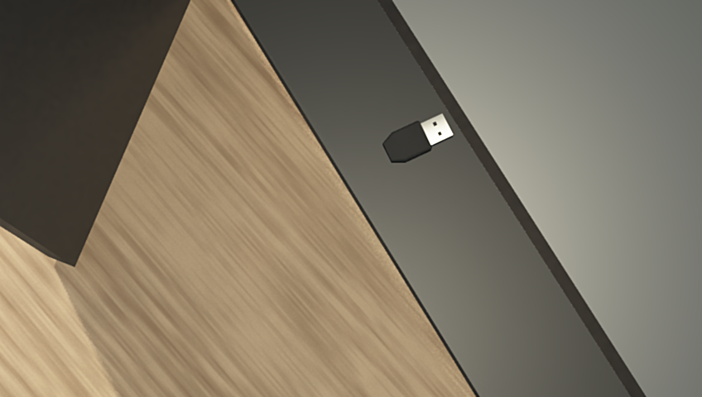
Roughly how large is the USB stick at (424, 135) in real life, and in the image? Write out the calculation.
Actual size ~ 3.2 cm
Edge pixels: (387, 152), (448, 124)
Size in pixels = sqrt((448 - 387)**2 + (152 - 124)**2) = 67 px
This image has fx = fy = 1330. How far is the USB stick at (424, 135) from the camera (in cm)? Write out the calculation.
Distance from the camera = focal length * actual size / size in pixels = 1330 * 3.2 / 67 = 63.5 cm
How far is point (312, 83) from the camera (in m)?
0.643
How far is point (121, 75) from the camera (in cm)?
58.8
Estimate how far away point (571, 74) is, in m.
0.324
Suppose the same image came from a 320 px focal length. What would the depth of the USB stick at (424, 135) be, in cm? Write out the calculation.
Distance from the camera = focal length * actual size / size in pixels = 320 * 3.2 / 67 = 15.3 cm
